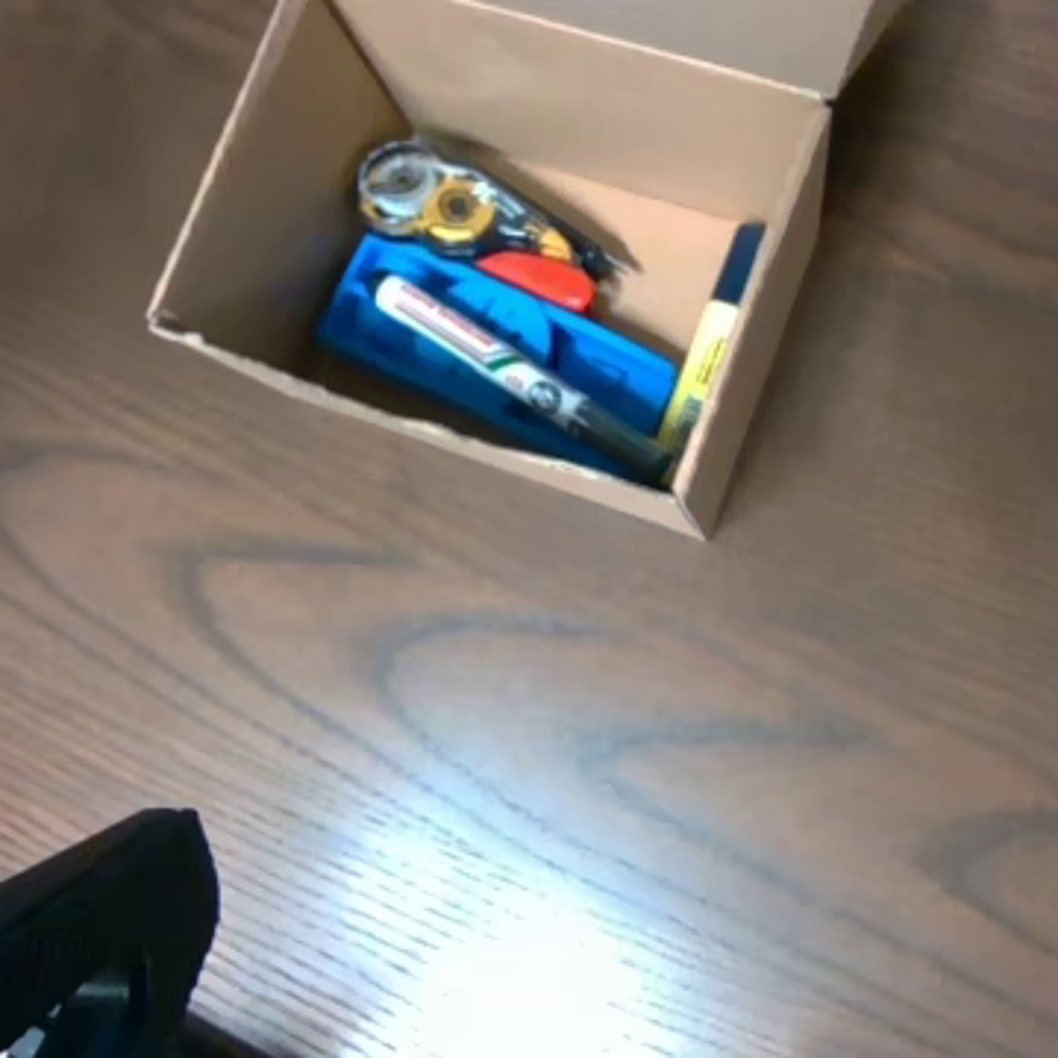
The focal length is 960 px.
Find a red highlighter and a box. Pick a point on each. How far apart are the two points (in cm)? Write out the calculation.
Red highlighter: at (536, 274), depth ~ 37.8 cm
Box: at (636, 104), depth ~ 33.9 cm
Difference in the image plane ~ 6.5 cm
Depth difference = 37.8 - 33.9 = 3.9 cm
Straight-line distance = sqrt(difference in the image plane**2 + depth difference**2) = sqrt(6.5**2 + 3.9**2) = 7.6 cm
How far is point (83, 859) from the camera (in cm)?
7.8
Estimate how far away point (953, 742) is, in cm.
35.7
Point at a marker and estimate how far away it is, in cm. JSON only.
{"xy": [562, 407], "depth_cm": 35.5}
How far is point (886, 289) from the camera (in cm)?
38.5
